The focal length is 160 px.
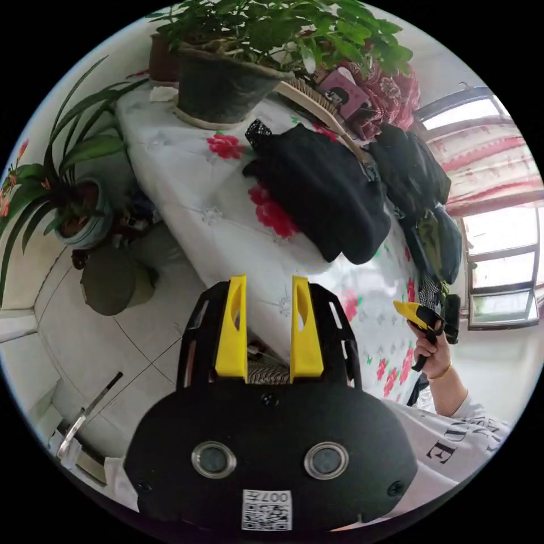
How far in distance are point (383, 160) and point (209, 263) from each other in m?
0.736

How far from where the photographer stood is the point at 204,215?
0.753 feet

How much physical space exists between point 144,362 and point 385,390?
1.390 m

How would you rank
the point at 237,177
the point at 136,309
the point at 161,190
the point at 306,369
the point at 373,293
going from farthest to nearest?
the point at 136,309 → the point at 373,293 → the point at 237,177 → the point at 161,190 → the point at 306,369

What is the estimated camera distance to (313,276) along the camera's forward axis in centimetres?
31.4

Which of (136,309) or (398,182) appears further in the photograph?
(136,309)

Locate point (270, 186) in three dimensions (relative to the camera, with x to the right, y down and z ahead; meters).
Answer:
(-0.005, -0.168, 0.273)

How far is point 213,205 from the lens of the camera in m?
0.237

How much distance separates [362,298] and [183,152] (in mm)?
532

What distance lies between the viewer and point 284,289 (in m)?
0.280

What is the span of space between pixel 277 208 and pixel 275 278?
13.7 centimetres

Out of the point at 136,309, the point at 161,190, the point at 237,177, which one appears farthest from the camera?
the point at 136,309

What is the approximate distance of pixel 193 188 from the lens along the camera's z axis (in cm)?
22.4

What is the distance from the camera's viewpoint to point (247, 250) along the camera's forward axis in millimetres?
257

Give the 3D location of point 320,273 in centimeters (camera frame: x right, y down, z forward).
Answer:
(10.0, -0.7, 32.5)

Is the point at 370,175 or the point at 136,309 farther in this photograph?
the point at 136,309

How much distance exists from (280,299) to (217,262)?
123 millimetres

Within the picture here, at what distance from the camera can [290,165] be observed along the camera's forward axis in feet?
0.784

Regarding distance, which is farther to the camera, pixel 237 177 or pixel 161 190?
pixel 237 177

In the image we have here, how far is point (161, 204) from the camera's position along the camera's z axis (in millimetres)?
222

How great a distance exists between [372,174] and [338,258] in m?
0.473

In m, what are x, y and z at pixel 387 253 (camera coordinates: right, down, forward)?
(0.420, -0.084, 0.495)

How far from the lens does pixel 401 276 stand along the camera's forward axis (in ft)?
1.811
